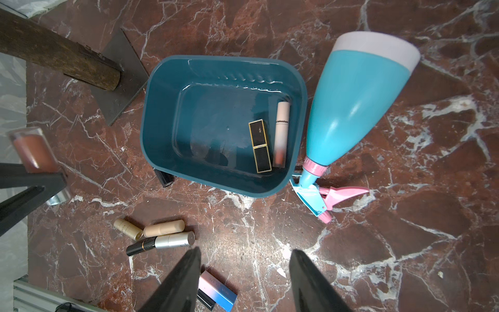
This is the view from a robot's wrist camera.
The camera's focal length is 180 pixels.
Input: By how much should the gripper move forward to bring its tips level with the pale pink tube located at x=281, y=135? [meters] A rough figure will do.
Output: about 0.18 m
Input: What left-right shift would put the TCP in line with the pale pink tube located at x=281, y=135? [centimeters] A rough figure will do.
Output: right 5 cm
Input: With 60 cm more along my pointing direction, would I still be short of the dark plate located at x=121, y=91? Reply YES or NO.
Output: NO
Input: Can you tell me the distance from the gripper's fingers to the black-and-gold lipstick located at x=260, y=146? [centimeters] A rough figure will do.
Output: about 18 cm
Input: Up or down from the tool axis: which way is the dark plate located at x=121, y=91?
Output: up
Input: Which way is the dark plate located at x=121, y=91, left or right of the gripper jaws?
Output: left
